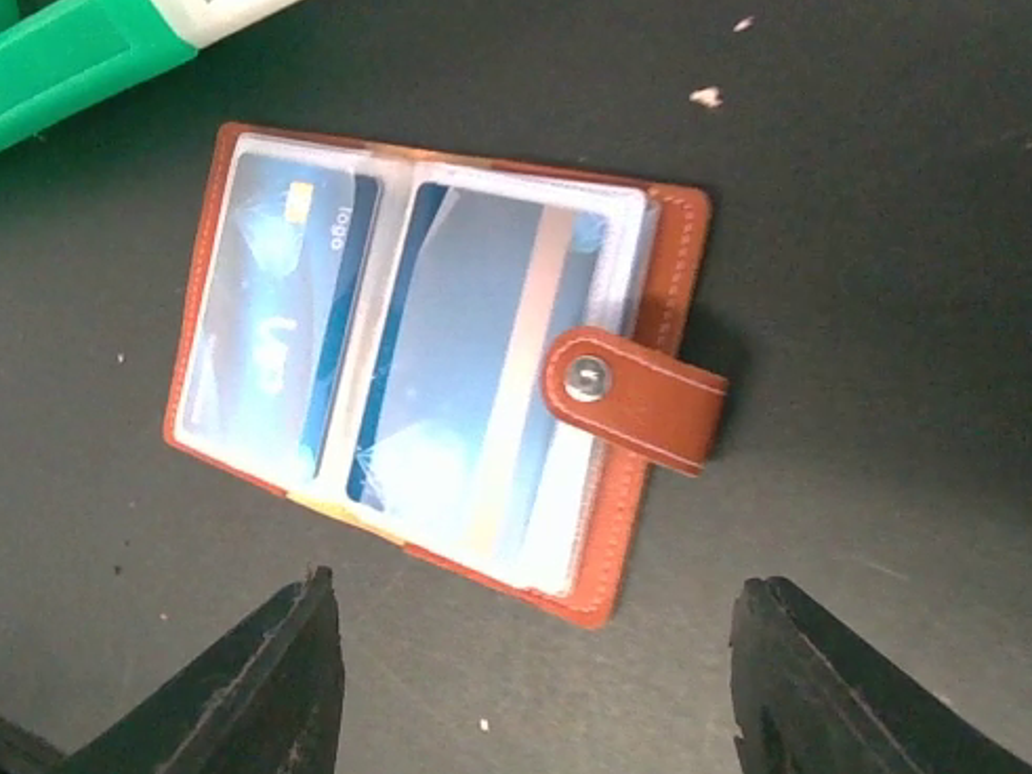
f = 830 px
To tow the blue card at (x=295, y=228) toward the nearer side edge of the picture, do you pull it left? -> yes
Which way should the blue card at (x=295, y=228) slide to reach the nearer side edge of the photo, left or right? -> left
